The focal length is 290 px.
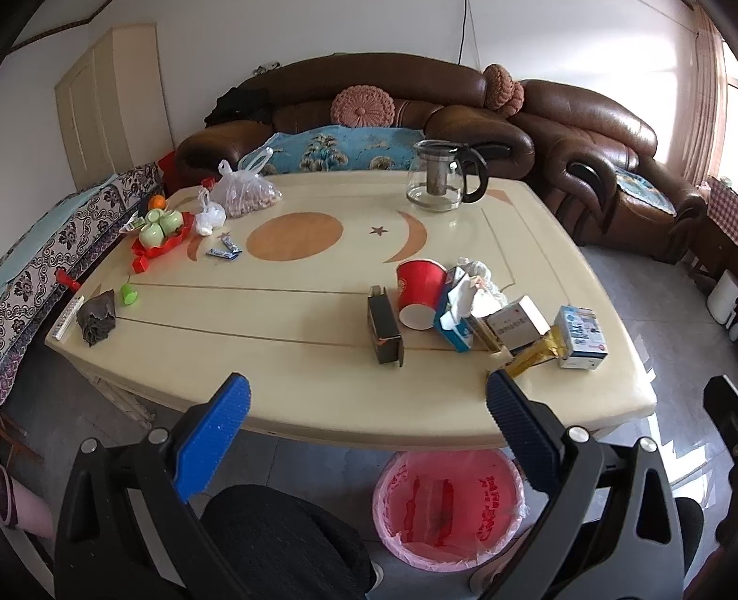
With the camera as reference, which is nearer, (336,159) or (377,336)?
(377,336)

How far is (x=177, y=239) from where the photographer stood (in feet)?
1.950

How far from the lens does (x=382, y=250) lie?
1.772 feet

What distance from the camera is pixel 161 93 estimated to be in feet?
5.365

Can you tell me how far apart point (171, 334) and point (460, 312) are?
1.478 ft

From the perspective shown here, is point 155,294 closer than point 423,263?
No

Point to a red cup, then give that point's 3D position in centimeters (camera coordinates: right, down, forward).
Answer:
[418, 292], at (6.5, -1.0, 37.5)

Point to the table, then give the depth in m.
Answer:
(275, 368), 0.362 m

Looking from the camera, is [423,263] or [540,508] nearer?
[423,263]

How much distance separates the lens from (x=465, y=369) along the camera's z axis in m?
0.349

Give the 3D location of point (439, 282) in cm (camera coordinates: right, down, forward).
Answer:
(9.8, -2.4, 39.4)

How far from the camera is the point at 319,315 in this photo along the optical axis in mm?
427

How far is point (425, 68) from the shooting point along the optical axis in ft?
4.399

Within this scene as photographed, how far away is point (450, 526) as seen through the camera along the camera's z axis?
0.522 metres

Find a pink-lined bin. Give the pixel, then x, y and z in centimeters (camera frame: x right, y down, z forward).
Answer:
[447,508], at (19.1, 51.5, 56.3)

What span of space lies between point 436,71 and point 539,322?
1.781m

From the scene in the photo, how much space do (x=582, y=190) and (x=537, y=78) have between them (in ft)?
3.563

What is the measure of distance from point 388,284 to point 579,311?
1.013ft

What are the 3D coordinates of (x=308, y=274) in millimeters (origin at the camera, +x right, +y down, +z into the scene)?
(-104, -43, 496)

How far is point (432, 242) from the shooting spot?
0.554 m
